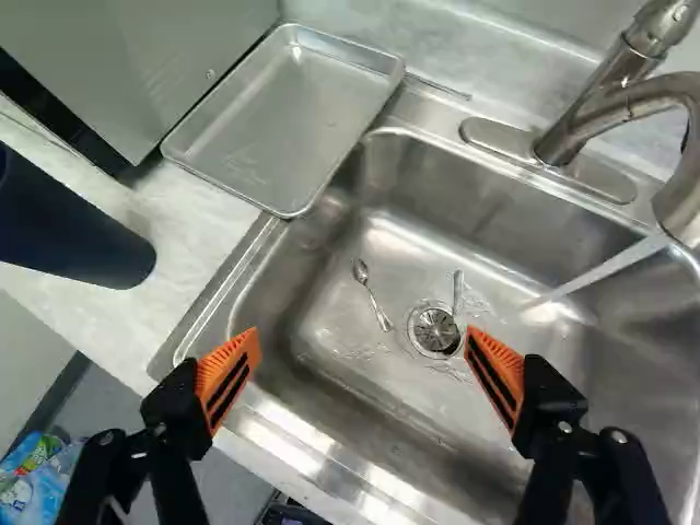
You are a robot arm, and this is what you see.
Q: I'd like the distance from the camera to the spoon at pixel <372, 293>.
A: 53.6 centimeters
Q: Report the point-to-point distance between the bare metal tray at pixel <287, 118> and the spoon at pixel <372, 293>.
A: 34.1 centimeters
Q: What's the range from the camera to the cup at pixel <68, 224>?
A: 22.2 centimeters
Q: Depth reading at the spot at <493, 324>?
A: 51.6 centimeters
Q: What distance is there between the cup at pixel <68, 224> and the spot at <365, 236>?
A: 43.1 centimeters
Q: Can you tell how far the bare metal tray at pixel <287, 118> is from the camera?
A: 40.1 centimeters
